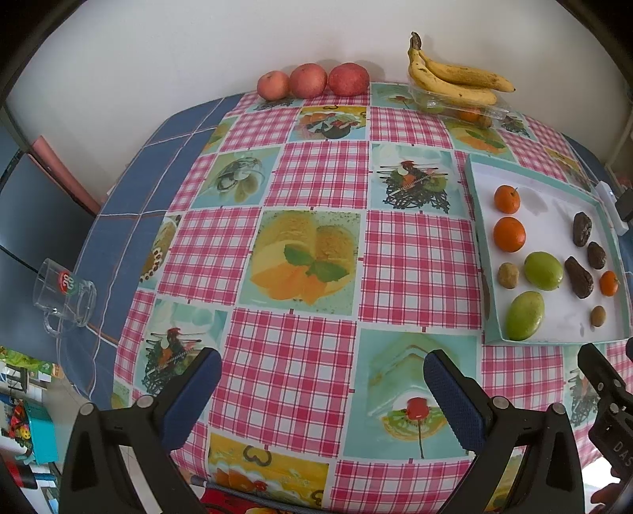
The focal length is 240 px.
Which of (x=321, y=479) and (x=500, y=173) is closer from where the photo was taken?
(x=321, y=479)

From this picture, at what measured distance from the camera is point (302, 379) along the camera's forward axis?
0.20 meters

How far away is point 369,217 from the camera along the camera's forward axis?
0.25 m

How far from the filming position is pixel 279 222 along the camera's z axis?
10.48 inches

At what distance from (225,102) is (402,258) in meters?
0.56

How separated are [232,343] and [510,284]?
0.916 feet

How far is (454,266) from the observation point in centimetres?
21.9

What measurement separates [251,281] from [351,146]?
0.22 metres

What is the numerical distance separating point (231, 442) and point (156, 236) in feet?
0.95

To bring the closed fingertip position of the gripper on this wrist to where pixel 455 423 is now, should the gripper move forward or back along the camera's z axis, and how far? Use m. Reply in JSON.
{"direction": "back", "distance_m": 0.061}

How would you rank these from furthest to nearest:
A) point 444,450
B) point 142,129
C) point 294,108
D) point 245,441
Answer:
point 142,129 > point 294,108 > point 245,441 > point 444,450

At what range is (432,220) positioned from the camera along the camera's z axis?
0.24m

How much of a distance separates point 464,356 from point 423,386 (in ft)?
0.16

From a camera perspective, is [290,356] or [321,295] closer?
[290,356]

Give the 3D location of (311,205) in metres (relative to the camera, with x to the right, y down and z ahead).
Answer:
(-0.011, -0.084, 0.269)

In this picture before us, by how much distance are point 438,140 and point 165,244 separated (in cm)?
41.5

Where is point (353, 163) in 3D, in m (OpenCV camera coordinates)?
(0.043, -0.148, 0.288)

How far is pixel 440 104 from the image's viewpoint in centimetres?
27.8

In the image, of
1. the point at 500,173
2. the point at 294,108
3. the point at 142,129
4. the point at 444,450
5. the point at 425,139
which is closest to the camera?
the point at 444,450

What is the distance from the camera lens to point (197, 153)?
1.184ft

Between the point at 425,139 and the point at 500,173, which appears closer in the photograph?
the point at 500,173

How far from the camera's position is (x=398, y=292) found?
0.22m

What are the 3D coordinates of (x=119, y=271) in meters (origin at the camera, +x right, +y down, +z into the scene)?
(-0.315, -0.011, 0.285)

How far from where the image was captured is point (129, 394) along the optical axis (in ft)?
0.67

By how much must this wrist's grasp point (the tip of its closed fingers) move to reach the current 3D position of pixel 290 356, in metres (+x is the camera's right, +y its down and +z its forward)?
(-0.027, 0.034, 0.076)

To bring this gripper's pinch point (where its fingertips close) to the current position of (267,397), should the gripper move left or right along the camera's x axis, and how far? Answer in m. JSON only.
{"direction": "left", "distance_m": 0.046}

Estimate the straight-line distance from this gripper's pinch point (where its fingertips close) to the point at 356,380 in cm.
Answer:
8.5
